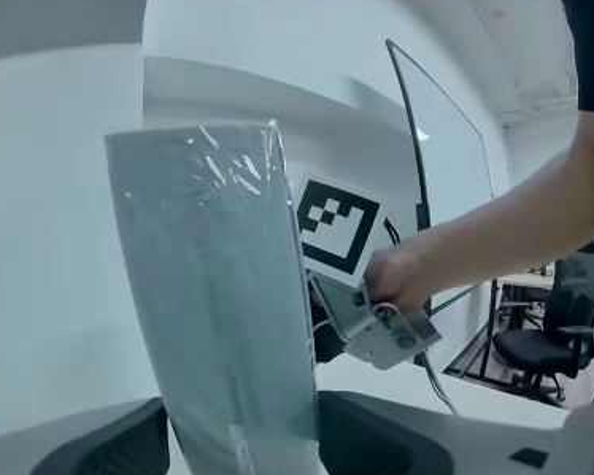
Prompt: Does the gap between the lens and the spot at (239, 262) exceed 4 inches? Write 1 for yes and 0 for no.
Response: 0

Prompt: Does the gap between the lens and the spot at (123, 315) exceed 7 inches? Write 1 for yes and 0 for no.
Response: 1

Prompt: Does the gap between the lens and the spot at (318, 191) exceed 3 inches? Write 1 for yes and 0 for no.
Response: 1

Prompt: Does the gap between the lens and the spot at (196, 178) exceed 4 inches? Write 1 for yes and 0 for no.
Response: 0

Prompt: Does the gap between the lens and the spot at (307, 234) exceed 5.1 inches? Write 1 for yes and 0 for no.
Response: 1

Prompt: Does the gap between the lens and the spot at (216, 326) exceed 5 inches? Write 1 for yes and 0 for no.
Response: 0

